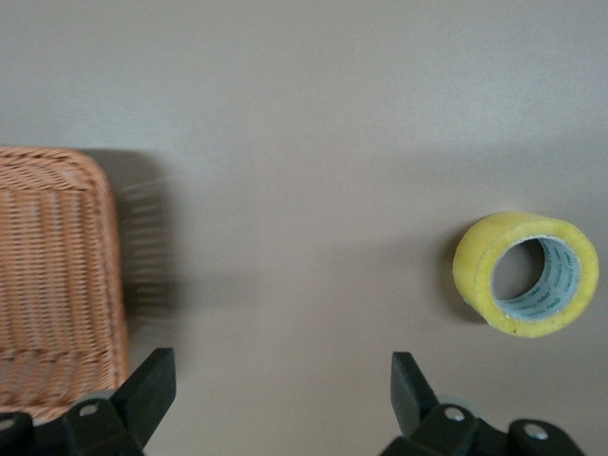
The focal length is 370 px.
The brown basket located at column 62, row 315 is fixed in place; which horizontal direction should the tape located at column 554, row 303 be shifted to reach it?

Left.

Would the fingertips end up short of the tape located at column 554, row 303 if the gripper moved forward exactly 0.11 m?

Yes.

